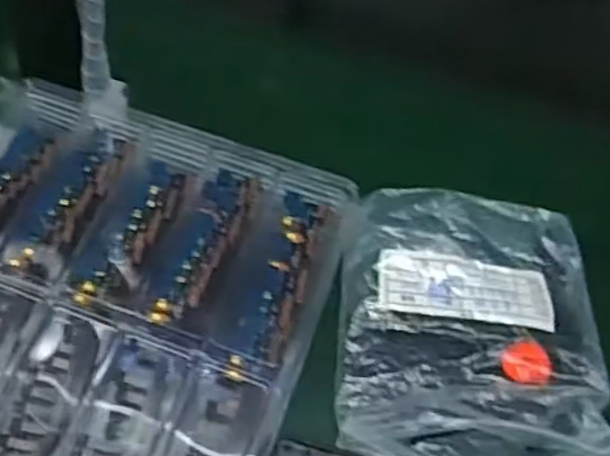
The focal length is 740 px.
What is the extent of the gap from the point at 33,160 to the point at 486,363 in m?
0.283

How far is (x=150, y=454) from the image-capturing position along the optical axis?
0.340m

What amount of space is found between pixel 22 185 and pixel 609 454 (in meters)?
0.339

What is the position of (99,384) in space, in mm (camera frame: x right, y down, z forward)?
(-102, 78, 353)

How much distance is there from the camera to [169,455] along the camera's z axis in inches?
13.46

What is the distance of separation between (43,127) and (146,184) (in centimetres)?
7.7

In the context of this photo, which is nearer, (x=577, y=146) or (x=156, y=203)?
(x=156, y=203)

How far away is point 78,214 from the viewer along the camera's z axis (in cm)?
40.8

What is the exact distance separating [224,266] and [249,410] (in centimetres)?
8.4

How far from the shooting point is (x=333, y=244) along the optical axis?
16.77 inches

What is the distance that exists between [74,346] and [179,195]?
0.111m

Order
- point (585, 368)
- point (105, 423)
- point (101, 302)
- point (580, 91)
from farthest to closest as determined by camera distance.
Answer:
point (580, 91), point (585, 368), point (101, 302), point (105, 423)

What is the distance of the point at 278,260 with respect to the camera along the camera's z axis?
0.414 metres

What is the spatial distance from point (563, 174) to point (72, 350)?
1.402 meters

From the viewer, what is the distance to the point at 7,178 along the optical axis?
412mm

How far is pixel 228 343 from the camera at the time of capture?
378 millimetres

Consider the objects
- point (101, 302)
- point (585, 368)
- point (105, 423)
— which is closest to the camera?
point (105, 423)

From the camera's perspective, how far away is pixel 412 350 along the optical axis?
1.334 feet

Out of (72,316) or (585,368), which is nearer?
(72,316)

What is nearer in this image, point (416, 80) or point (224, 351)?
point (224, 351)

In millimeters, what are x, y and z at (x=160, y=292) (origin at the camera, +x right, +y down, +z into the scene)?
(-78, 35, 389)

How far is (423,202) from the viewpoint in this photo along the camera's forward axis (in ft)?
1.479

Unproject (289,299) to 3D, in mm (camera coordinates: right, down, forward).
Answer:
(-9, 39, 400)
